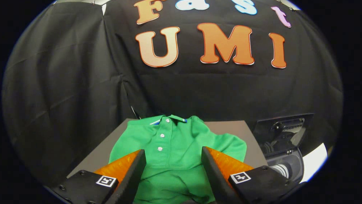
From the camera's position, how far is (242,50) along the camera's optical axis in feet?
2.198

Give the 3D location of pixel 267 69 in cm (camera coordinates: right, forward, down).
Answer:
(66.3, 68.5, -28.3)

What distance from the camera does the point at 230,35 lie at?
0.634m

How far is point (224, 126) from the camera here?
0.326m

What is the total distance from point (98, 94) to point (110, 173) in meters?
0.859

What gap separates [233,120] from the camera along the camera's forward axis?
93.9 cm

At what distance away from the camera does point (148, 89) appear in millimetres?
961

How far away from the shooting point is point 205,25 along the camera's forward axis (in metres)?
0.629

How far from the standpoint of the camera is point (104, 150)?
0.727ft

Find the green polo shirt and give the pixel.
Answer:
[173, 157]

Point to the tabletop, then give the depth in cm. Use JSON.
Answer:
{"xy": [227, 130], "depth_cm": 30.6}

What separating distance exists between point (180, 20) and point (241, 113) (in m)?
0.936

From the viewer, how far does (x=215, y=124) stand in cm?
34.6

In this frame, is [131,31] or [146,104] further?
[146,104]

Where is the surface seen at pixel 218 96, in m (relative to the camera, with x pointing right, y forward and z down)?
(0.284, 0.872, -0.049)

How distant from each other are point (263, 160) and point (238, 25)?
34.88 inches

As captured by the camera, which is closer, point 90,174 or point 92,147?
point 90,174

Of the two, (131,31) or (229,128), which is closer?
(229,128)

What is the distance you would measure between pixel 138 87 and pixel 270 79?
1.108 m
